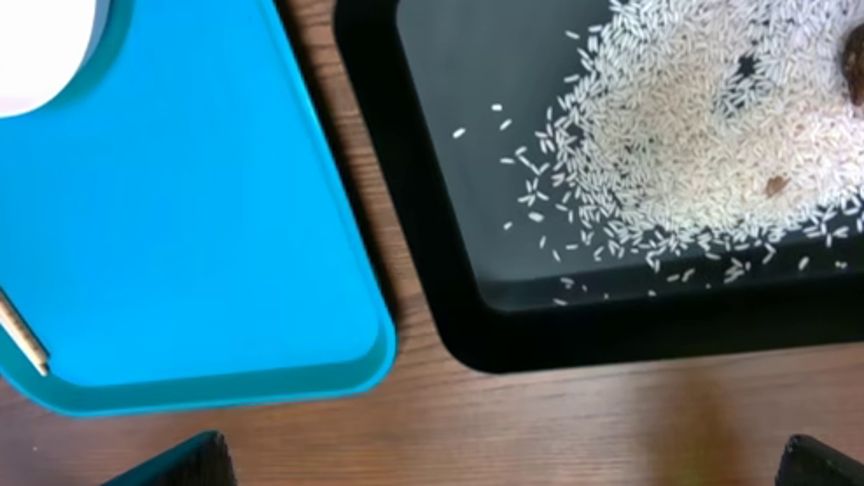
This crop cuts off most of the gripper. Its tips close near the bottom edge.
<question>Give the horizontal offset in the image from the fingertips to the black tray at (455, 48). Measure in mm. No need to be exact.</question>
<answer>left: 22 mm</answer>
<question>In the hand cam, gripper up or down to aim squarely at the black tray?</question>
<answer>up</answer>
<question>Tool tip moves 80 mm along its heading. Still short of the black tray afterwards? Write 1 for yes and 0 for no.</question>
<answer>1</answer>
